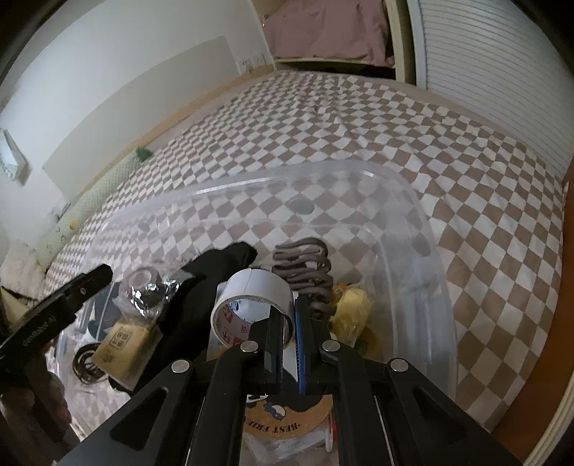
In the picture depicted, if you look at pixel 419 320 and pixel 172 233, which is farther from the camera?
pixel 172 233

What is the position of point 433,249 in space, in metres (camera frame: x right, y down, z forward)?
(0.077, 0.001, 0.099)

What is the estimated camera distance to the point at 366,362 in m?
0.073

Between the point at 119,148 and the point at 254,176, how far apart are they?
1.121 meters

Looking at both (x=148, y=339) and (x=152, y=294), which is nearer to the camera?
(x=148, y=339)

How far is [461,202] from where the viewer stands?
11.63 inches

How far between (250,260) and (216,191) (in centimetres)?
7.2

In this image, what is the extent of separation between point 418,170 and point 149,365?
50.4 cm

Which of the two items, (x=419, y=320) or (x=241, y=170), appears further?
(x=241, y=170)

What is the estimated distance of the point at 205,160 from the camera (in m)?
0.622

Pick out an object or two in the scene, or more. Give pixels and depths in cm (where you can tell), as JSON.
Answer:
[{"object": "white tape roll", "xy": [251, 286], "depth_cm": 10.8}, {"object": "clear plastic container", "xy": [323, 174]}, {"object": "cork coaster", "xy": [287, 423], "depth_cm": 12.6}, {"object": "bagged brown roll", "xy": [143, 290], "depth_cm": 18.4}, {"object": "yellow plush", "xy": [349, 308], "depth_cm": 18.4}]

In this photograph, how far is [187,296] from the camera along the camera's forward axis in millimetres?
206

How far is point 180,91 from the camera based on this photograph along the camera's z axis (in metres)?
0.819

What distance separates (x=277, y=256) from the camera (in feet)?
0.710

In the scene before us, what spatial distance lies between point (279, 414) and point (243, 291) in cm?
10.5

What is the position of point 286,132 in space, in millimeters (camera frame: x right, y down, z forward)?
(-6, -326, 573)

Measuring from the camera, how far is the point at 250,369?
70 mm

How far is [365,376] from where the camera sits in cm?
6.1
